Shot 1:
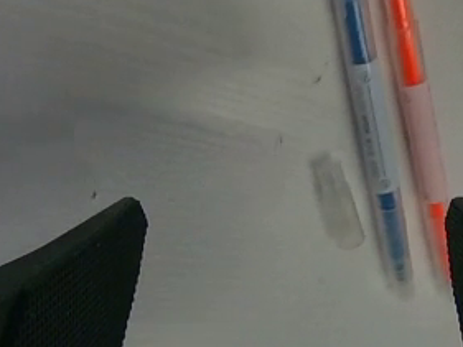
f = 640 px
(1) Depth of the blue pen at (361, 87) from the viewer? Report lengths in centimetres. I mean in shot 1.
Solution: 19.1 cm
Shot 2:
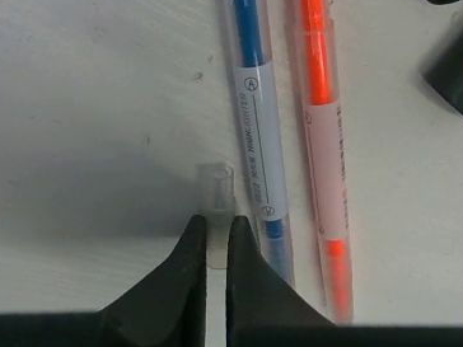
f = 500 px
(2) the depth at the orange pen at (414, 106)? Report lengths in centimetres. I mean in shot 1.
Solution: 20.1 cm
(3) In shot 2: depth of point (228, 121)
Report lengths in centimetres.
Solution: 13.2 cm
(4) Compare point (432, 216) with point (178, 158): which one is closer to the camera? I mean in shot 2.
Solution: Point (178, 158)
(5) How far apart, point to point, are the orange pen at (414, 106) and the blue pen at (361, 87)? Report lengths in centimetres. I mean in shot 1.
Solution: 2.3 cm
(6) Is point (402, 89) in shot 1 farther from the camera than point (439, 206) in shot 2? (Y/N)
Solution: Y
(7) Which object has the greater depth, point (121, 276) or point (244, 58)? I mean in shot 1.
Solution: Point (244, 58)
